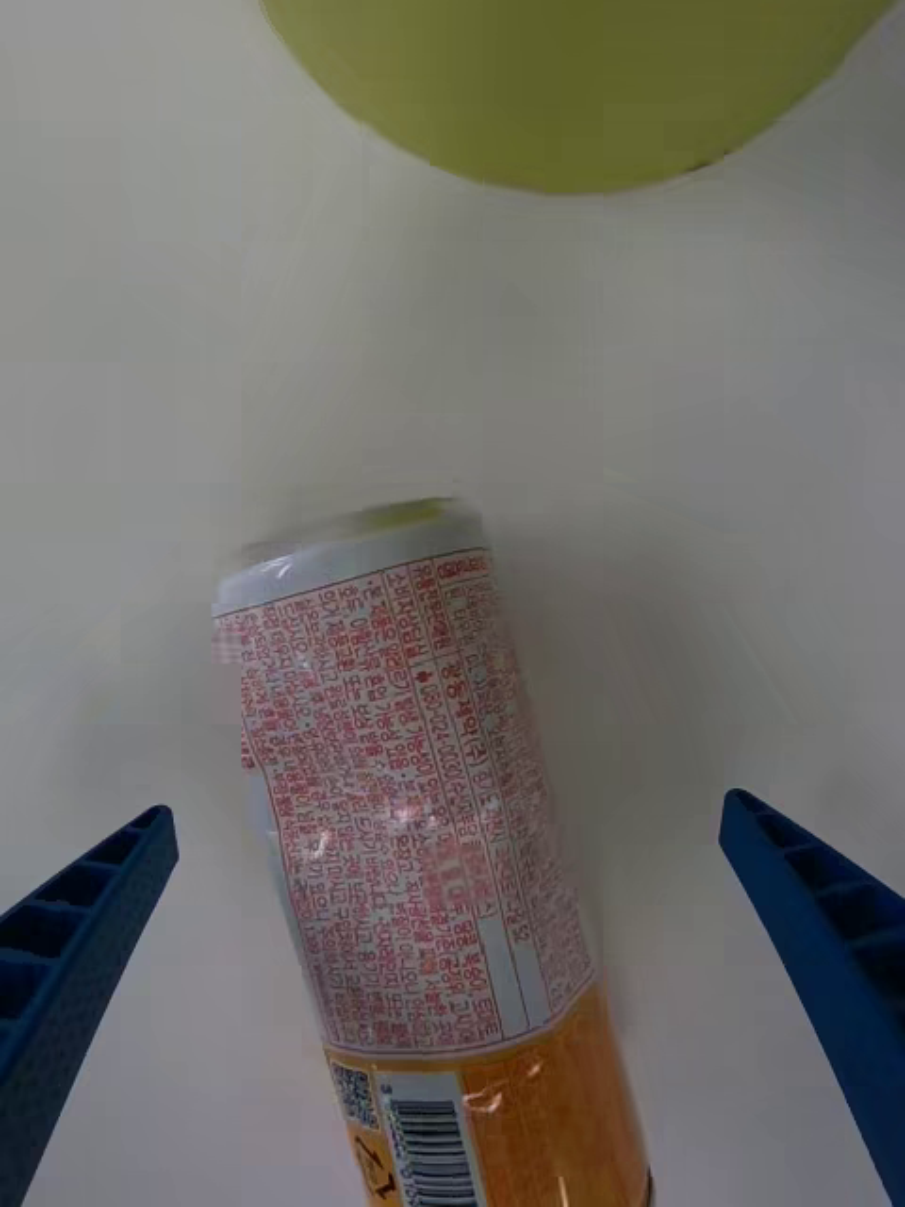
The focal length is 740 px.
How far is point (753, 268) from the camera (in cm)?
17.0
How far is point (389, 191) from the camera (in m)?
0.168
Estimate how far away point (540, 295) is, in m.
0.169
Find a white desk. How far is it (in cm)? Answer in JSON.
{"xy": [170, 285], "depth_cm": 16.6}
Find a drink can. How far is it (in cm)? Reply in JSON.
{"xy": [427, 830], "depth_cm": 11.5}
